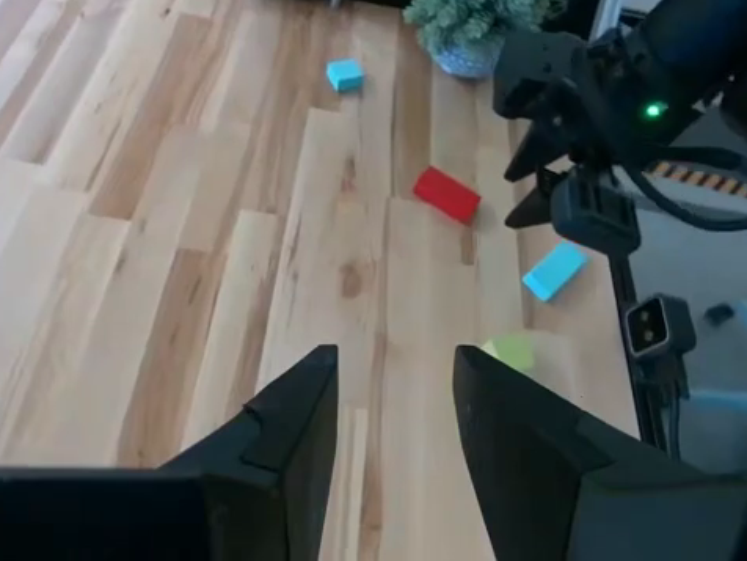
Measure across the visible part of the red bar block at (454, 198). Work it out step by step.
Physical size: about 6.1 cm
Endpoints: (420, 179), (474, 210)
Size in pixels = sqrt((474 - 420)^2 + (210 - 179)^2) = 62 px
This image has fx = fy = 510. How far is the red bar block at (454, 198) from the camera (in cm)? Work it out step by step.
Depth = focal length * physical size / size in pixels = 510 * 6.1 / 62 = 50.2 cm
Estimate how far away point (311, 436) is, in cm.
6.8
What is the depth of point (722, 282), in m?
1.658
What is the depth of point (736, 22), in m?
0.270
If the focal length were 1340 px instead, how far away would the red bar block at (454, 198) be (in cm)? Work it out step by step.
Depth = focal length * physical size / size in pixels = 1340 * 6.1 / 62 = 131.8 cm
